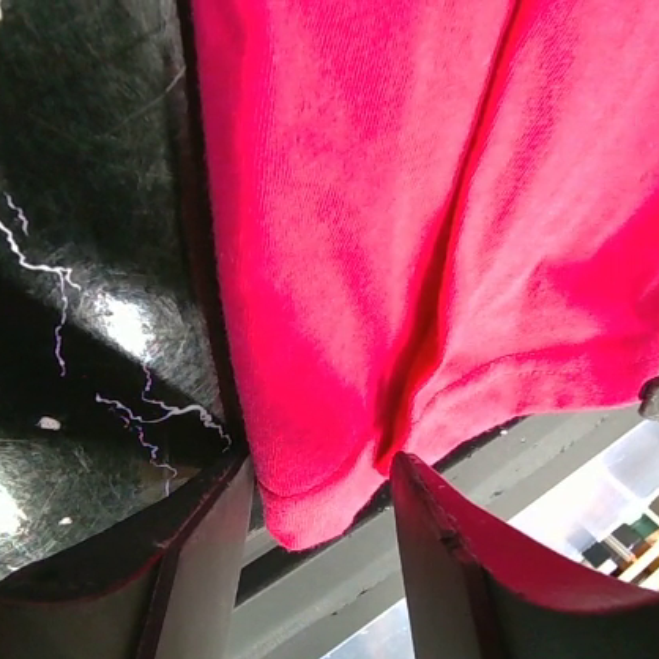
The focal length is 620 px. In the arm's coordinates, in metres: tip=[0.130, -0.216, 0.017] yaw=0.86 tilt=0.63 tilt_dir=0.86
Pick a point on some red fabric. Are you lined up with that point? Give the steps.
Red fabric: at (462, 188)
Spot straight below the gripper: (314, 463)
Error right in the image ≈ 0.042 m
Error up in the image ≈ 0.057 m
Image right, in the arm's axes = (cos(yaw), sin(yaw)) = (cos(0.86), sin(0.86)) = (0.652, 0.758)
Image up, in the arm's axes = (-sin(yaw), cos(yaw)) = (-0.758, 0.652)
Move = error right × image right + error up × image up = 0.042 × (0.652, 0.758) + 0.057 × (-0.758, 0.652) = (-0.016, 0.069) m
Target = tip + move = (0.130, -0.216) + (-0.016, 0.069) = (0.114, -0.147) m
Distance to move = √((-0.016)² + 0.069²) = 0.071 m
Lined up (within 0.02 m)? 0.071 ≥ 0.02, so no
